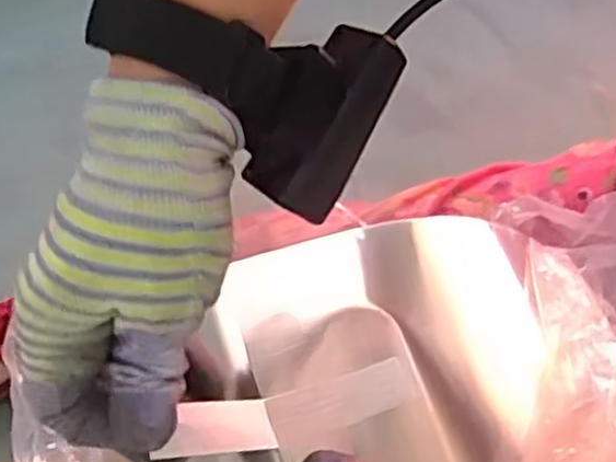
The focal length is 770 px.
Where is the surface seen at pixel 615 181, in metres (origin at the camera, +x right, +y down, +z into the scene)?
(0.178, -0.029, 0.442)

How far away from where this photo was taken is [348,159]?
11.06 inches

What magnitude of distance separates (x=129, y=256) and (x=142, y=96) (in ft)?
0.161

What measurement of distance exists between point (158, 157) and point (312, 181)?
0.062m

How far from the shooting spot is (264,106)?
0.256m

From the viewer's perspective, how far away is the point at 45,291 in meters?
0.237

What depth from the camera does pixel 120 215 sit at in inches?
9.24

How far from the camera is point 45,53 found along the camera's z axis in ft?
4.024

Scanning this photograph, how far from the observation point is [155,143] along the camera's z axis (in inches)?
9.28

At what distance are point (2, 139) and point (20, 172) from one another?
0.078 m

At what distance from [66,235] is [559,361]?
8.24 inches

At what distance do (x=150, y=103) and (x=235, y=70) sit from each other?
32 mm

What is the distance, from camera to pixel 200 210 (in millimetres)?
241

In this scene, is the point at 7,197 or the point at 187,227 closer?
the point at 187,227

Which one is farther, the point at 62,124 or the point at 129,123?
the point at 62,124

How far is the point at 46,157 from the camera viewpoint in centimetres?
104.0

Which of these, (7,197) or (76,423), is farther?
(7,197)

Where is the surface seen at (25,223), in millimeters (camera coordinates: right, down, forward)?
(-361, -9, 981)

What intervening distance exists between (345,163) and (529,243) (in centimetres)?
15.5

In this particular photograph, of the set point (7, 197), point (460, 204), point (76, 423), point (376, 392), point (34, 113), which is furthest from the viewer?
point (34, 113)

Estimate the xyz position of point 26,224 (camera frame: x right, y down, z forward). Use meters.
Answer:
(-0.359, -0.008, 0.980)

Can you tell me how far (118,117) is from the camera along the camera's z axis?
23.7 centimetres

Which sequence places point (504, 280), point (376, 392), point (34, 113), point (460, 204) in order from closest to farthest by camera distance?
point (376, 392), point (504, 280), point (460, 204), point (34, 113)
